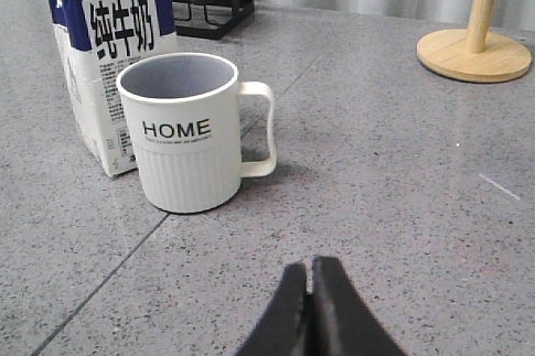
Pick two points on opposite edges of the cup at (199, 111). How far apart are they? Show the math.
Real size ~ 11.6 cm
Opposite edges: (185, 53), (223, 202)
Size in pixels = sqrt((223 - 185)**2 + (202 - 53)**2) = 154 px
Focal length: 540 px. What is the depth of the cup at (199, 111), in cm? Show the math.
Depth = focal length * real size / size in pixels = 540 * 11.6 / 154 = 40.7 cm
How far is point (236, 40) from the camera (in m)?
0.693
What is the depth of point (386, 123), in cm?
51.1
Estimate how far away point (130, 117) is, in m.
0.365
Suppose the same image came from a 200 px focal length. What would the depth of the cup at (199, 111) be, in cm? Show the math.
Depth = focal length * real size / size in pixels = 200 * 11.6 / 154 = 15.1 cm
